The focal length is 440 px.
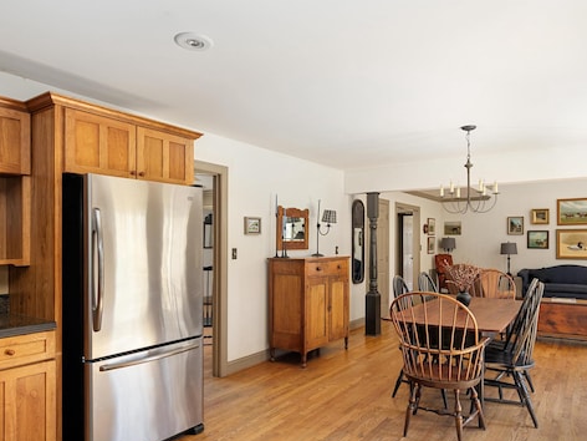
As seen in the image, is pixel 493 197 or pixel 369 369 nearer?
pixel 369 369

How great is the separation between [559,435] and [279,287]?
2.92 m

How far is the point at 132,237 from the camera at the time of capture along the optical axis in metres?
2.74

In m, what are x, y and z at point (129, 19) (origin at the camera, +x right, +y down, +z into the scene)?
(-0.77, -0.95, 2.17)

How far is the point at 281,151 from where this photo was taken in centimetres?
507

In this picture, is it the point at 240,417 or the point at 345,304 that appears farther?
the point at 345,304

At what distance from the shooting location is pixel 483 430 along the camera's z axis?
301cm

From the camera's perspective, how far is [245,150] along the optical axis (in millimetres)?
4704

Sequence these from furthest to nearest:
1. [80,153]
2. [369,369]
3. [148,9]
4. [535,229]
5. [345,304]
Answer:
[535,229]
[345,304]
[369,369]
[80,153]
[148,9]

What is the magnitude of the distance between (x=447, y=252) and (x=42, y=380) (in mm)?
9040

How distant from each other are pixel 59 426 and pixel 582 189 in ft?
30.8

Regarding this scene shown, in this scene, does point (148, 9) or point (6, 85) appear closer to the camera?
point (148, 9)

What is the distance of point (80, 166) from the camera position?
271 cm

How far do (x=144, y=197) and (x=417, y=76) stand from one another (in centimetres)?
189

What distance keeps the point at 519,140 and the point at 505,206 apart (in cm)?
550

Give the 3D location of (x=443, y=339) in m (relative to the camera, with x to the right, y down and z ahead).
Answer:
(1.13, 0.90, 3.21)

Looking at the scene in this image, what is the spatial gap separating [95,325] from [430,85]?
2.58 m

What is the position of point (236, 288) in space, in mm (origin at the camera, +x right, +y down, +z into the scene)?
(-579, 709, 4568)

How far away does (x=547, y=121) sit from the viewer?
146 inches

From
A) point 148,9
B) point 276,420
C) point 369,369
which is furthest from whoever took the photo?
point 369,369

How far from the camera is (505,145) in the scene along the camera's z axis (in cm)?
459

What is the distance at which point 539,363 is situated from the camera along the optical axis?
4.73 m

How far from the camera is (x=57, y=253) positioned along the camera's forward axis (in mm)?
2591
